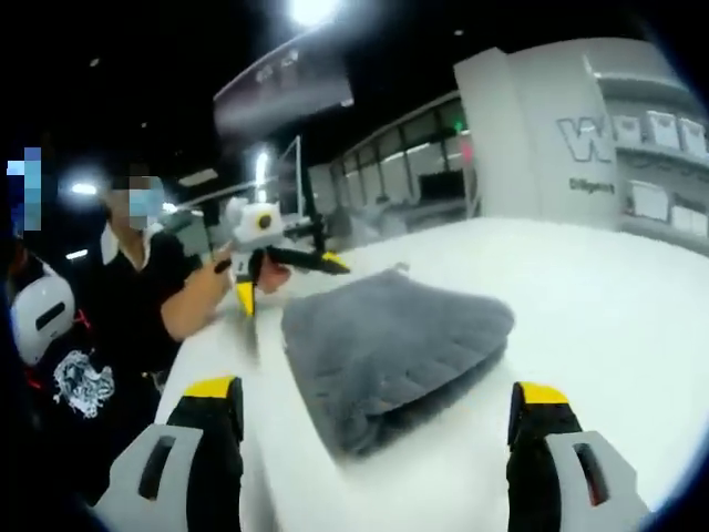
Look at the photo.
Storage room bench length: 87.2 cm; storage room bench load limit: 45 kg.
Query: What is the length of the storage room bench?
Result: The storage room bench is 87.2 cm long.
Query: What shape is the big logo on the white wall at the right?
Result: Like a letter W
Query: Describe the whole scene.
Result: A gripper's two jaws with yellow tips reach over a white surface that has a folded grey cloth on it. On the left, a person in a dark top and a face mask holds a white device with black and yellow jaws. Behind them is a dark room with bright lights, and white shelves stand on the right.
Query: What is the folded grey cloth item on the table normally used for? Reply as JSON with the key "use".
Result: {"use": "drying or wiping things"}
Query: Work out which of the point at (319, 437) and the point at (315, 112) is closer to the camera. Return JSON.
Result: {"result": "point at (319, 437)"}
